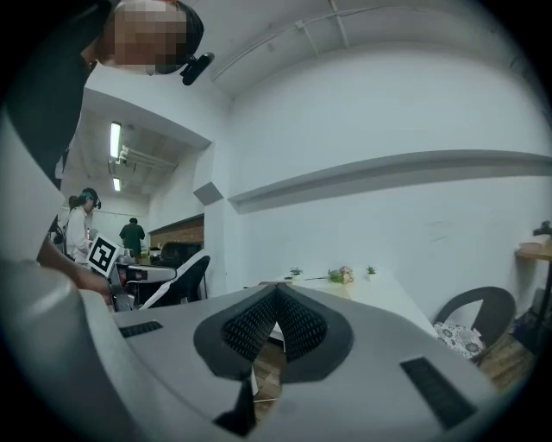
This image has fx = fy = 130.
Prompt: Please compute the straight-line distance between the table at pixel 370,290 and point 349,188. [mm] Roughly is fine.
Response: 651 mm

